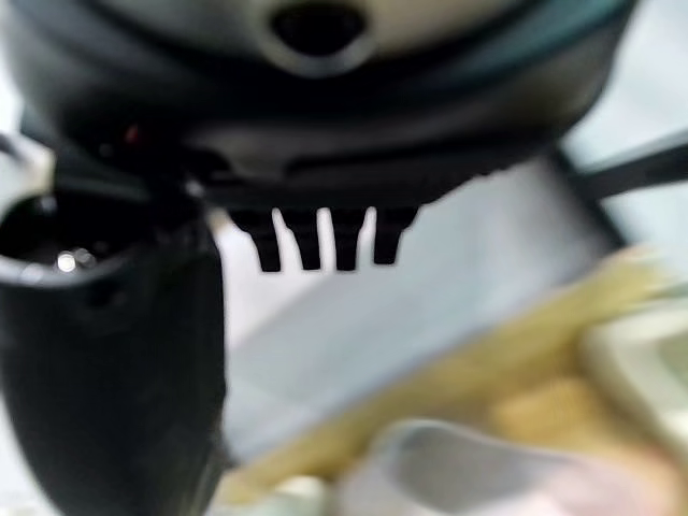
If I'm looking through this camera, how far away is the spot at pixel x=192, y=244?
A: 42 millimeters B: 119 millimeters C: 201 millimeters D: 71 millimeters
D
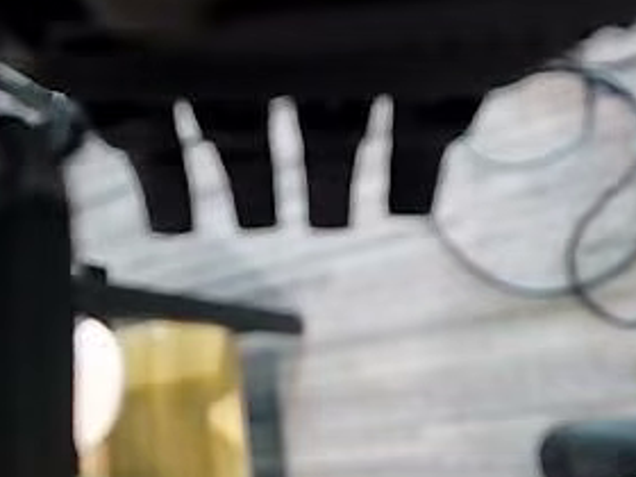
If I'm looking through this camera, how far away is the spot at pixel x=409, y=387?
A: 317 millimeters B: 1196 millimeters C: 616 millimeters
C
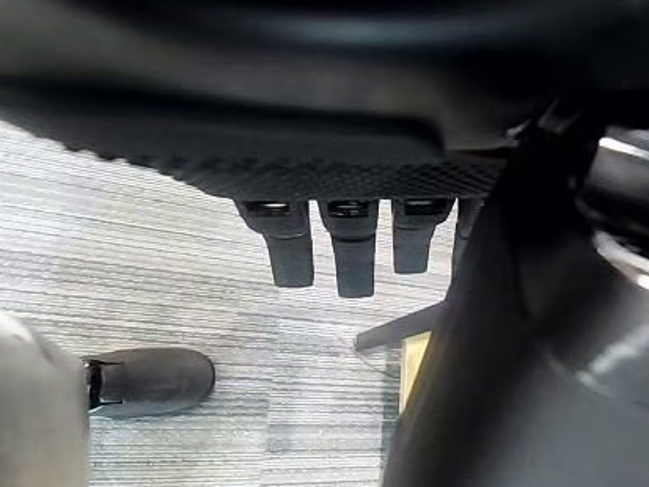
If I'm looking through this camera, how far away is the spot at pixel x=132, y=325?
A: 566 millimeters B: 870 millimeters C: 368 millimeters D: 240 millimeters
A
